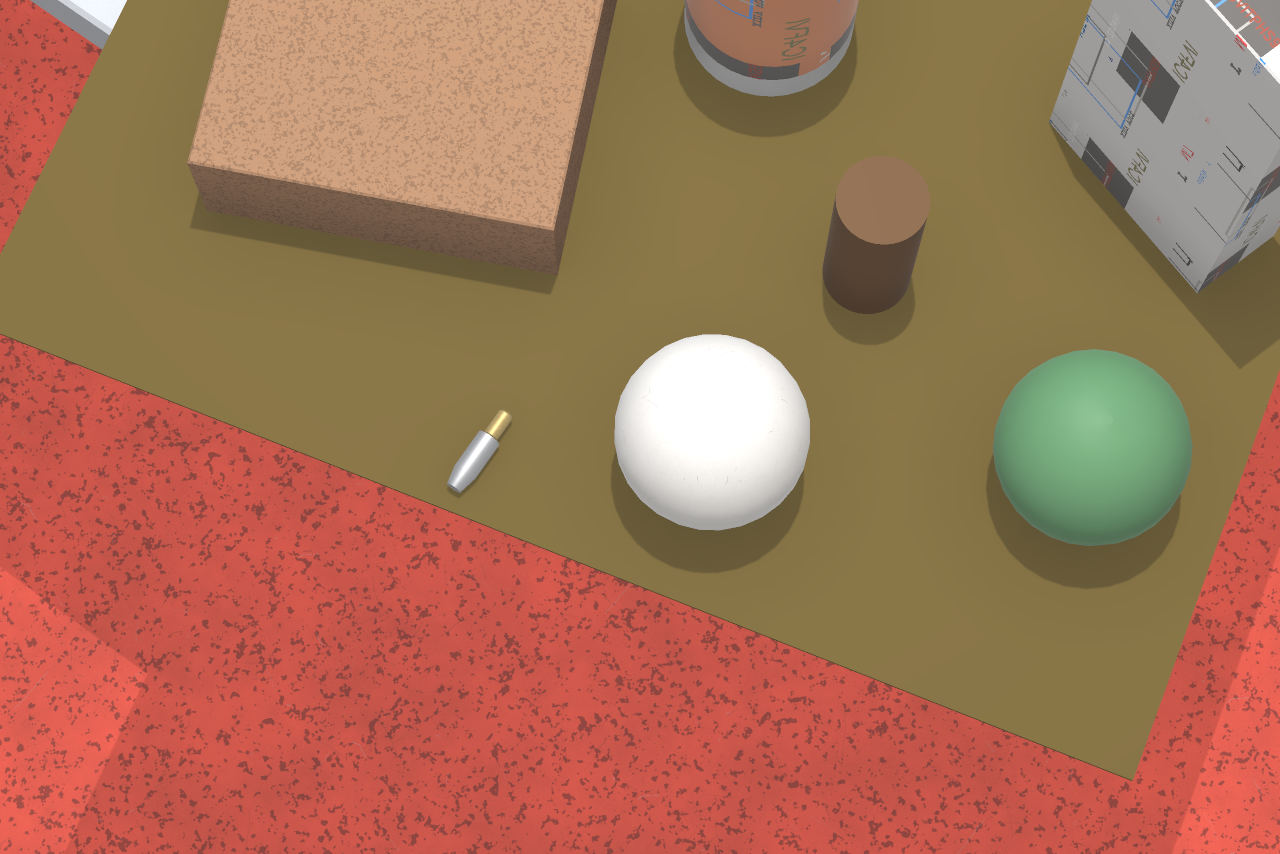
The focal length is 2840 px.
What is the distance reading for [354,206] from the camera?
38.96 inches

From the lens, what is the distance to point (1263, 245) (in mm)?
1021

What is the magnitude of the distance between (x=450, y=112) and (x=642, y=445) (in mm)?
139

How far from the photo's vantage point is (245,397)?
1005 millimetres

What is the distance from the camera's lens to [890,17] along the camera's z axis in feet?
3.435

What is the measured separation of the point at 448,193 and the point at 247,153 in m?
0.071

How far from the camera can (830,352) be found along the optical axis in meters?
1.010

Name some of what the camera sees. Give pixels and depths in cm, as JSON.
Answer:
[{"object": "plug", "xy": [478, 452], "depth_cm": 99.0}]

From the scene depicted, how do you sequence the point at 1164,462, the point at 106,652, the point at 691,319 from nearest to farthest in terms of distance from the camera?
the point at 1164,462
the point at 691,319
the point at 106,652

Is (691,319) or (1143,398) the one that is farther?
(691,319)

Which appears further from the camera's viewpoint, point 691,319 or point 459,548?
point 459,548

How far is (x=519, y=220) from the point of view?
3.195 feet

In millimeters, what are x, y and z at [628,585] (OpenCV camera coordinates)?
(-7, 100, 1802)

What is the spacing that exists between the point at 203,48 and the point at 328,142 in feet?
0.297

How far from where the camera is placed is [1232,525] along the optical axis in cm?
181.3

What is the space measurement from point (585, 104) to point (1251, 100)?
24.2 cm

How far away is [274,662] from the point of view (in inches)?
70.38

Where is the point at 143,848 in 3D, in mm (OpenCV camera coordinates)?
(-306, 260, 1754)
